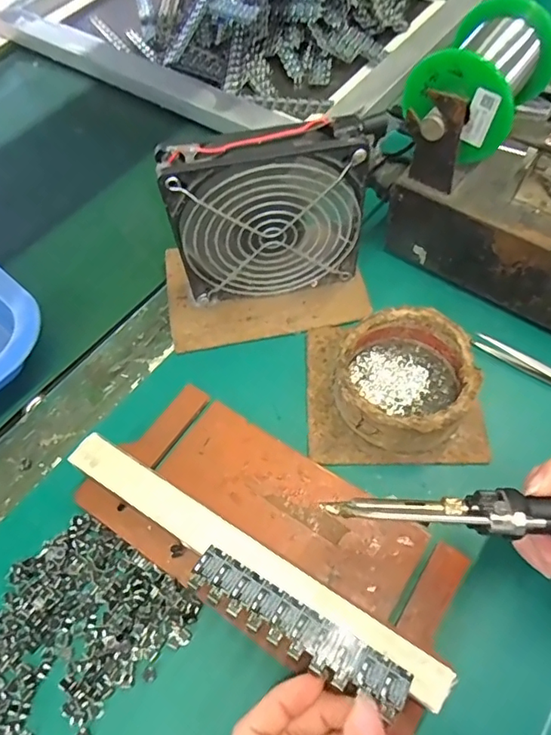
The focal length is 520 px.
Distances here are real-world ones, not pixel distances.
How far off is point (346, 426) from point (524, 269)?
0.499ft

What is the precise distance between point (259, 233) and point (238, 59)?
0.303 meters

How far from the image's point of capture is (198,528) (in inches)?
10.67

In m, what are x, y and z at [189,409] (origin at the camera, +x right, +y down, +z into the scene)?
(-0.057, 0.027, 0.344)

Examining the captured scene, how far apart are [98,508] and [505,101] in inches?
13.08

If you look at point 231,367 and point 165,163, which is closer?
point 165,163

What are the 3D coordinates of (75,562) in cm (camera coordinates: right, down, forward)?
(-11.3, 11.0, 29.7)

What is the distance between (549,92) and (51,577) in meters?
0.500

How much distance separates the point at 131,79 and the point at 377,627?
0.535m

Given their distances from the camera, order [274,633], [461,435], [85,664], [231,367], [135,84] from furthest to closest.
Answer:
1. [135,84]
2. [231,367]
3. [461,435]
4. [85,664]
5. [274,633]

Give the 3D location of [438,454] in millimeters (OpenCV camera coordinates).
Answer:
(100, 53, 322)

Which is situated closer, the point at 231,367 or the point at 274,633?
the point at 274,633

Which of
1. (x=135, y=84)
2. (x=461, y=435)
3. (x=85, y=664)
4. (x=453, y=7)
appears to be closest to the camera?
(x=85, y=664)

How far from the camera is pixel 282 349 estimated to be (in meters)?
0.366

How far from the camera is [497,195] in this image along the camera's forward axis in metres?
0.340

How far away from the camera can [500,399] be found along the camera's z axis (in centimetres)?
35.2

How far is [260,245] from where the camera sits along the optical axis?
0.342m

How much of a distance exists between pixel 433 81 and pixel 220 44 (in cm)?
32.2

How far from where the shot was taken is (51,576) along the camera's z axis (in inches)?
11.56

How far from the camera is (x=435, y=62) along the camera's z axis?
0.304 metres

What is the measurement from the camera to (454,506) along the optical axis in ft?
0.795

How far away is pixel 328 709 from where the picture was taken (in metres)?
0.228

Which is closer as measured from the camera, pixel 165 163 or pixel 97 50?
pixel 165 163
